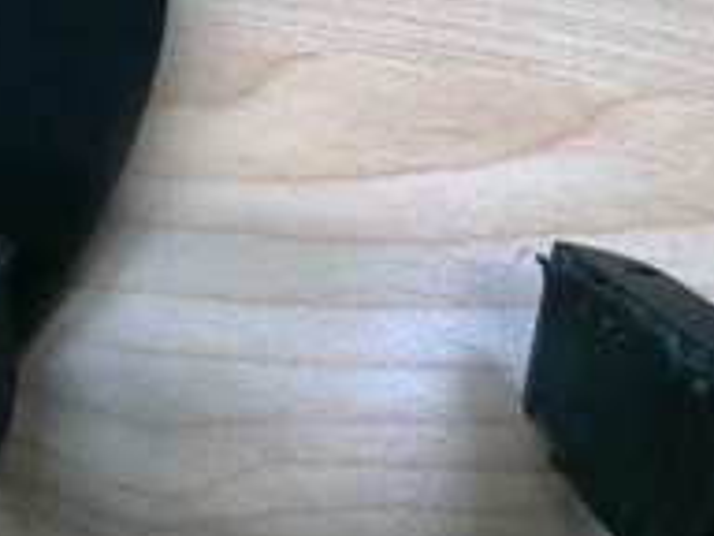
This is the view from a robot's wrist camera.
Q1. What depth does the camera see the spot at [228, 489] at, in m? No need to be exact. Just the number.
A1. 0.12

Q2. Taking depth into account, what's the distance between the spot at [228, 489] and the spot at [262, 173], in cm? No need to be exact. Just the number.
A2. 6

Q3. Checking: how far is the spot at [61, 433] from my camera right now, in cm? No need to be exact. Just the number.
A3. 12

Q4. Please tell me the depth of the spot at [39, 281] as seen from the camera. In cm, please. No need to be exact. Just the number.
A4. 13

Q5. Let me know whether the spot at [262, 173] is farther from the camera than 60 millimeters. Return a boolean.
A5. true

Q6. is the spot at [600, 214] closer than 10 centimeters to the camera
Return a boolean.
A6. false

